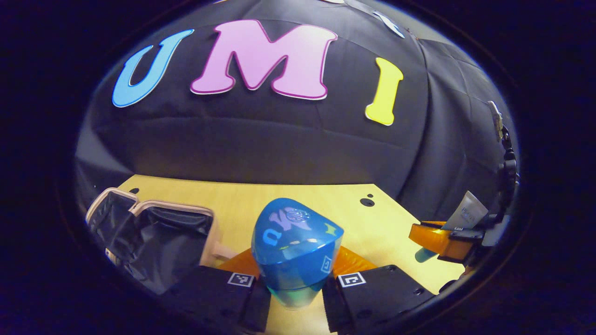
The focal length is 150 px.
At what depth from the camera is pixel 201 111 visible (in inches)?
11.77

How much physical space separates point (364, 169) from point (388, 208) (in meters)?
0.195

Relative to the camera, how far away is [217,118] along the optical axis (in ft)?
1.072

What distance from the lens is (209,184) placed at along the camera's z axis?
0.469 metres

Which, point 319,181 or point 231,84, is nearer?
point 231,84

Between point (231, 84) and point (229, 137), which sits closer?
point (231, 84)

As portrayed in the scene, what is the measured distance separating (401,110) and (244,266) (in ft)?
2.071

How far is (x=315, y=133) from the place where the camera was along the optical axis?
414 millimetres

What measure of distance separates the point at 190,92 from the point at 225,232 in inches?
15.98

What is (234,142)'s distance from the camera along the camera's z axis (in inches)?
14.99

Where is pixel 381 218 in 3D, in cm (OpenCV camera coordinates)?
(26.5, 17.5, 39.5)

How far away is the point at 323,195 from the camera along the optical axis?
19.53 inches

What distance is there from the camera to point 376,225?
368mm

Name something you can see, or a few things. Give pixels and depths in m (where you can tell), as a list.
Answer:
- open suitcase [153, 232]
- pale tube [468, 211]
- glossy blue cap [293, 242]: 0.073 m
- wooden table [242, 200]: 0.424 m

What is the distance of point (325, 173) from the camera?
1.695 feet

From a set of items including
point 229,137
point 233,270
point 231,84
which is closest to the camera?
point 233,270

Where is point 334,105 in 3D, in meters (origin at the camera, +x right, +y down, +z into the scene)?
(0.103, -0.204, 0.372)

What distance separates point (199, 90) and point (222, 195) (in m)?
0.358
